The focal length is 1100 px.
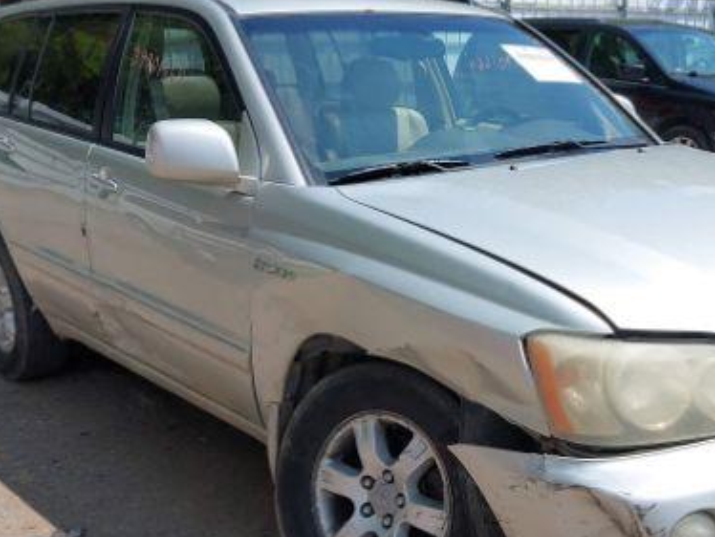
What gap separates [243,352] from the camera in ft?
11.4

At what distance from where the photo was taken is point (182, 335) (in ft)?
12.5

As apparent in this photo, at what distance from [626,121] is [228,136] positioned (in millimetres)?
1698

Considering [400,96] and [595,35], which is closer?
[400,96]

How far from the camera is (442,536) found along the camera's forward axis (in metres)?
2.87

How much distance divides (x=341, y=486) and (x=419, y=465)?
0.32 m

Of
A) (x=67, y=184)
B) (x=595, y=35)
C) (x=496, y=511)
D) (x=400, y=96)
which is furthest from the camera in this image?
(x=595, y=35)

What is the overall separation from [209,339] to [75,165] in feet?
3.73

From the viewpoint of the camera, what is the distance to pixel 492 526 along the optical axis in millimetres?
2693

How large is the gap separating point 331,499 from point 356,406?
13.8 inches

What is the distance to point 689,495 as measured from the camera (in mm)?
2374

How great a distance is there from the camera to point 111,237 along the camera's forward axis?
4148 mm

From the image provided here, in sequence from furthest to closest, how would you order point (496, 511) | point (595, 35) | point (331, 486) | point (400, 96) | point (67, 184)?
point (595, 35) > point (67, 184) > point (400, 96) > point (331, 486) > point (496, 511)

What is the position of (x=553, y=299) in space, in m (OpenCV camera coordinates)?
(0.46, 0.07, 2.56)

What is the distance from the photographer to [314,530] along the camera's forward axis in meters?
3.21

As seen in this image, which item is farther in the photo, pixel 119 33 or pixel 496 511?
pixel 119 33

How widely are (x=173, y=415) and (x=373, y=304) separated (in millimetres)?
2324

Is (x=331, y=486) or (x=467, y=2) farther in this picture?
(x=467, y=2)

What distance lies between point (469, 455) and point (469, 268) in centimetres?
47

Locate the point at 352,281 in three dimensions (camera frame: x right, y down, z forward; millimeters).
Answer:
(-12, 37, 2992)

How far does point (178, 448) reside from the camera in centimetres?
463

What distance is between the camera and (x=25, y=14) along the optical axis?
524 centimetres

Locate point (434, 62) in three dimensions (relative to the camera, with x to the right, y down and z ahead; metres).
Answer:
(0.28, -0.74, 3.94)
